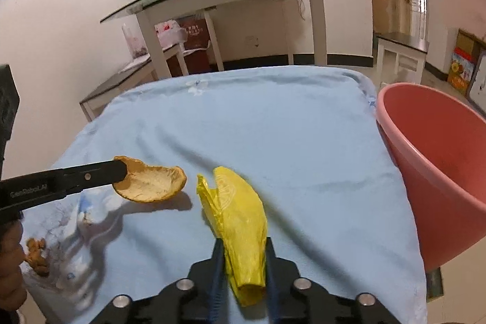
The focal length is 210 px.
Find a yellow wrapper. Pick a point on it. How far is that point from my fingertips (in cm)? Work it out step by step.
Where the fingertips would meet: at (246, 249), depth ≈ 12.9 cm
Yellow wrapper: at (235, 213), depth ≈ 11.7 cm
Ahead = object depth − fingertip depth = 11.7 − 12.9 = -1.2 cm
Right of the fingertips ≈ -0.6 cm
Down from the fingertips ≈ -2.4 cm
Straight-line distance = √(ahead² + right² + down²) = √((-1.2)² + (-0.6)² + (-2.4)²) = 2.7 cm
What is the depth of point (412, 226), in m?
0.112
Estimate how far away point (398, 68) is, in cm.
139.0
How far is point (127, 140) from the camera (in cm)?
28.0
